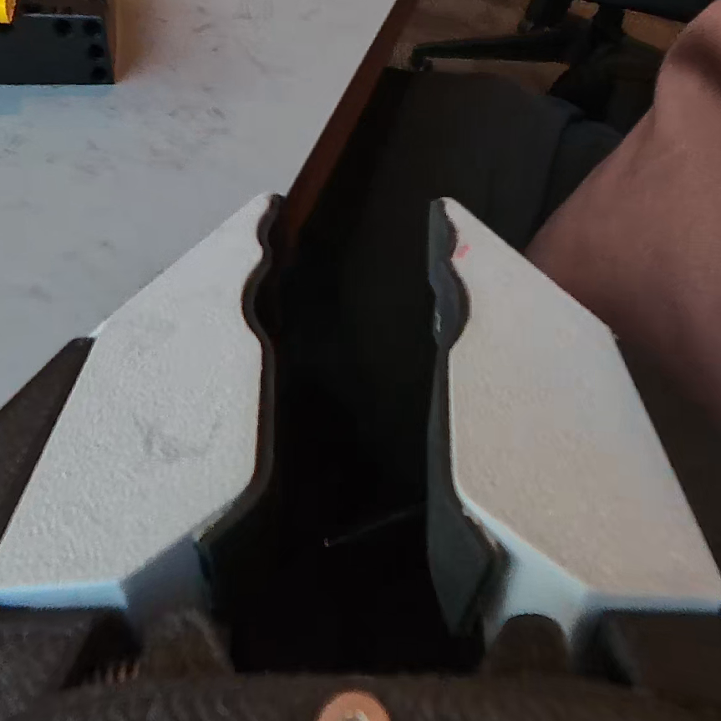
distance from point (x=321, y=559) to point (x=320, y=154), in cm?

Approximately 13.0 centimeters.

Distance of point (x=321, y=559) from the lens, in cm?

Approximately 22.3 centimeters.

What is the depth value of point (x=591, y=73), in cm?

Approximately 74.4 centimeters.

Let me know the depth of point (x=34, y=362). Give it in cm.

Approximately 15.3 centimeters.

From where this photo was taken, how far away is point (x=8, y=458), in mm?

Approximately 79 millimeters.

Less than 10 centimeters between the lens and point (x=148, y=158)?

Nope.

